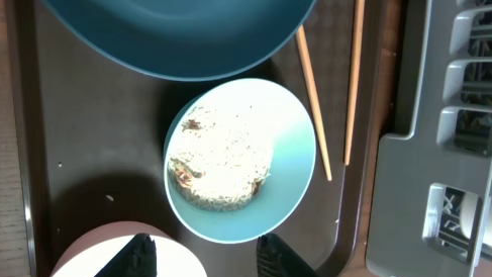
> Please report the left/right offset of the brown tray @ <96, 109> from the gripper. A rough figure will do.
3 in to the left, approximately.
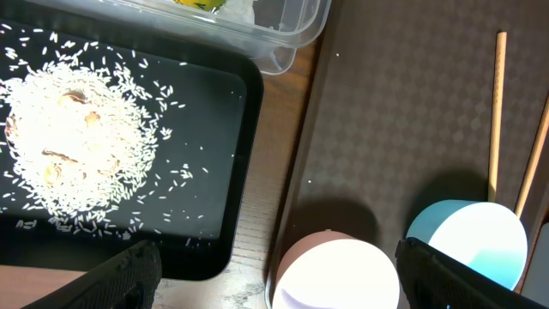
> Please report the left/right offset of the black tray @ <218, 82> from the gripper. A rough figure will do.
2 in to the left, approximately.
